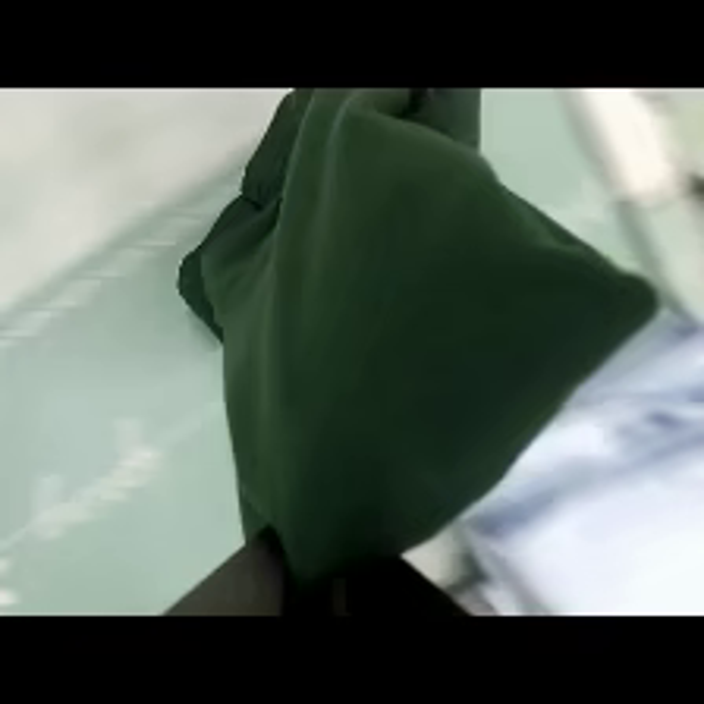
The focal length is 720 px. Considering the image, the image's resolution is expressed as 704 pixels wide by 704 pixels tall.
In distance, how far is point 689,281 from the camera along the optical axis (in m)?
0.432

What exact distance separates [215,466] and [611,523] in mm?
254

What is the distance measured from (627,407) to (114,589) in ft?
1.175

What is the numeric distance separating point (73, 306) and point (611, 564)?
1.259 feet

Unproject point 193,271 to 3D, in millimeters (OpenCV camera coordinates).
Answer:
(-71, -76, 457)

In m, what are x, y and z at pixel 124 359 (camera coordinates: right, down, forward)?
(-0.121, -0.021, 0.481)

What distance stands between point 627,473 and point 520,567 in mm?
88

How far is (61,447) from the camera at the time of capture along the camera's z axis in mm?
494

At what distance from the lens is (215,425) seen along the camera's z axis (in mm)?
480

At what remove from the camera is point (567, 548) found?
1.478 ft

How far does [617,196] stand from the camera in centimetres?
43.2

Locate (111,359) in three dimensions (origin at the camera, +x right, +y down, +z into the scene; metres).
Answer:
(-0.130, -0.021, 0.482)

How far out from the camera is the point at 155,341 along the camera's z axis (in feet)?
1.565

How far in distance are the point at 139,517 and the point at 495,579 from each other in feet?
0.786

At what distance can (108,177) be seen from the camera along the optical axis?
468 mm

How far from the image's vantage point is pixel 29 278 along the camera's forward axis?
1.583ft

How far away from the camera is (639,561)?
44.9 cm

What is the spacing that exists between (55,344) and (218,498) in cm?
15.1
